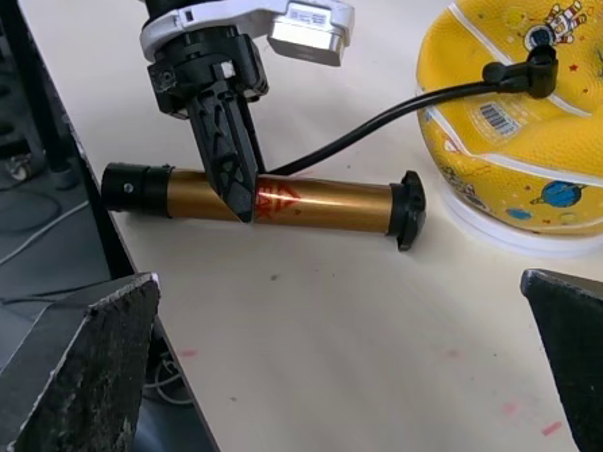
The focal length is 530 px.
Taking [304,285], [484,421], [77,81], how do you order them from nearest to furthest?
[484,421] → [304,285] → [77,81]

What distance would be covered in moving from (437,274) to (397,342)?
5.8cm

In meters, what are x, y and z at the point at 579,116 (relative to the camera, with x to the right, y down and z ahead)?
(0.145, -0.057, 0.282)

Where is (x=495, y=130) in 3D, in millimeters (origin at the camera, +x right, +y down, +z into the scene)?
(108, -53, 300)

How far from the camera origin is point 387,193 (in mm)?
323

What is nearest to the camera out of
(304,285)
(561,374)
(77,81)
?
(561,374)

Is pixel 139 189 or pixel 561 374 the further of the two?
pixel 139 189

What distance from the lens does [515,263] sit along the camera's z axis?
1.036 ft

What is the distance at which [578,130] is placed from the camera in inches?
10.52

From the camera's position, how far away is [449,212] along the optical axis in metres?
0.351

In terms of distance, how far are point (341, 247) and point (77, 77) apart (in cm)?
33.8

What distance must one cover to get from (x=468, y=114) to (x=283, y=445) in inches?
8.17

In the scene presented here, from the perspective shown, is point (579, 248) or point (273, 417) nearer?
point (273, 417)

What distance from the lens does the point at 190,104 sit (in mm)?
302

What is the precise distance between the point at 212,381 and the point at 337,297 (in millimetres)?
82

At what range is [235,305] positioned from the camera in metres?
0.285

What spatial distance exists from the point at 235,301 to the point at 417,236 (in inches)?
4.64

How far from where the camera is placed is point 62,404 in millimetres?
63

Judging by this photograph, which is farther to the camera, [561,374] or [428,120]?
[428,120]

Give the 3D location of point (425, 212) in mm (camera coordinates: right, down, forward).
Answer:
(74, -8, 320)

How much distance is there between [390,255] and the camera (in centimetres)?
31.8

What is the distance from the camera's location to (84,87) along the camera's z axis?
0.490 metres

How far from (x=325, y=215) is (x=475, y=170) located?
0.088 m
